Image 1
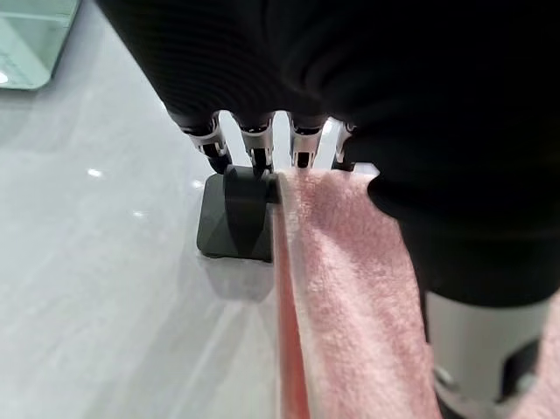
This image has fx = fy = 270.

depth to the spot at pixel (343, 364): 6.0 in
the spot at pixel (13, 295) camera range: 6.8 in
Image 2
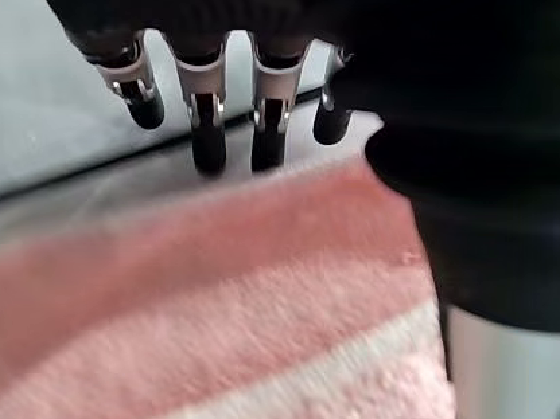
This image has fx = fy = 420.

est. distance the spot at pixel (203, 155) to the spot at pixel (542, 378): 6.5 in
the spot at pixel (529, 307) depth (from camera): 2.6 in
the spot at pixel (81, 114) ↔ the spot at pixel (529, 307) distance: 8.3 in
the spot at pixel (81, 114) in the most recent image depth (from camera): 8.2 in
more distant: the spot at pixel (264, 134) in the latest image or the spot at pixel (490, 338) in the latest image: the spot at pixel (264, 134) in the latest image
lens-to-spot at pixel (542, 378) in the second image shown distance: 2.7 in
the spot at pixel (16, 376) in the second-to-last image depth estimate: 6.3 in
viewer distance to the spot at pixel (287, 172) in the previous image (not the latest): 6.5 in
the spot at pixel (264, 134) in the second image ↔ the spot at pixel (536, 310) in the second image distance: 5.5 in
